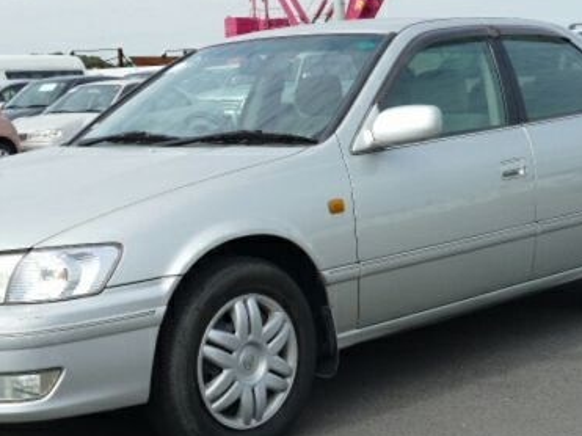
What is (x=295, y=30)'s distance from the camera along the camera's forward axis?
5235 millimetres

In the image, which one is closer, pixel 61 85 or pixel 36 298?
pixel 36 298

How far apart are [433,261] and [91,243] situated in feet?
5.27

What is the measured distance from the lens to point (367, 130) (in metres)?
4.45

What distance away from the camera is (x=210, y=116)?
4.82 meters

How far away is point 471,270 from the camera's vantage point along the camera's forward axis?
4.83 meters

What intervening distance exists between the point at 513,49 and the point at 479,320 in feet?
4.87

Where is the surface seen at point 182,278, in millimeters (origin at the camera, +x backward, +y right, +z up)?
(-3797, -366, -204)

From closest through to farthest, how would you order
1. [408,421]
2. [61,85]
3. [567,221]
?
[408,421]
[567,221]
[61,85]

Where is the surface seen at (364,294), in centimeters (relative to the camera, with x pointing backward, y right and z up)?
(-439, 29, -30)

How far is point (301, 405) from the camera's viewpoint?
4159 mm

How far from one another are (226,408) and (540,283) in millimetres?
2001

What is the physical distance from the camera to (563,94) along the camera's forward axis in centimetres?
554

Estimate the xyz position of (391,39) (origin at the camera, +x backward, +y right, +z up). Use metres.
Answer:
(-4.86, 0.43, 0.76)

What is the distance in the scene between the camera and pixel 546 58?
5.59 meters

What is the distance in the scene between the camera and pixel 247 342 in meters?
3.95

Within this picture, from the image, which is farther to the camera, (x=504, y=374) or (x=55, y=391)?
(x=504, y=374)

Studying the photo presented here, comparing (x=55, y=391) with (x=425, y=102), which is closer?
(x=55, y=391)

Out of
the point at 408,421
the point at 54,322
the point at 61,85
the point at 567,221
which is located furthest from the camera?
the point at 61,85

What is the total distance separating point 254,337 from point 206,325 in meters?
0.23

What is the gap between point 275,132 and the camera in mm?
4530

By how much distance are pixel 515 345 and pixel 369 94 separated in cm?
163

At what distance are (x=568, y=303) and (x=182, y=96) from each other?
2604 mm
